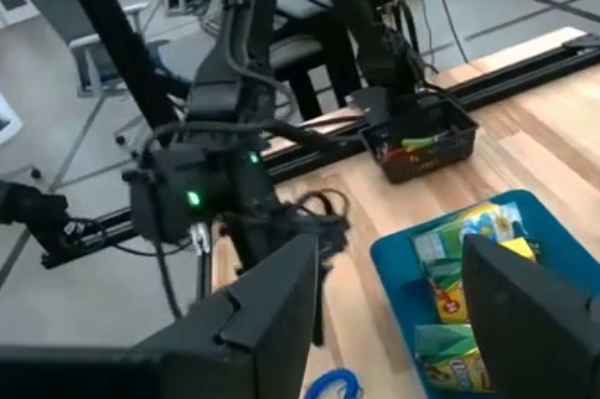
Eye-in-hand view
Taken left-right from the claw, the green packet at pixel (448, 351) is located 71 millimetres to the right.
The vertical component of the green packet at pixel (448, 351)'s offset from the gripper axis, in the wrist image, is 213 millimetres down.
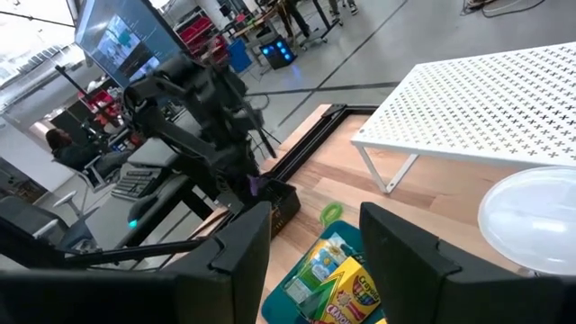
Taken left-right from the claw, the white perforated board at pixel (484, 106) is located 243 millimetres to the right.
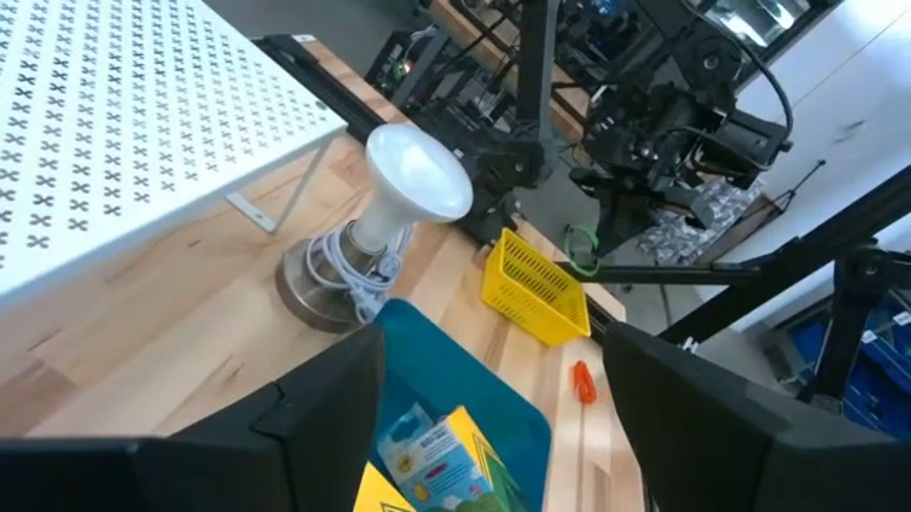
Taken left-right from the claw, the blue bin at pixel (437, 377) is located 30 millimetres to the left.
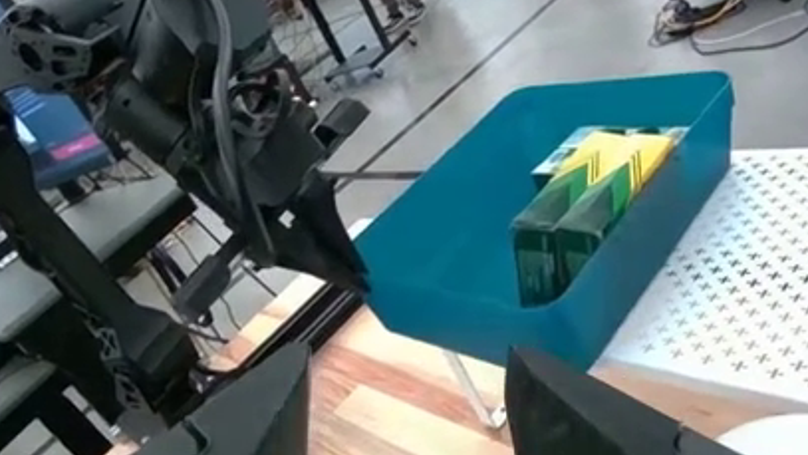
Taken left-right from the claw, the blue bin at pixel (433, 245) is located 58 millimetres to the right.
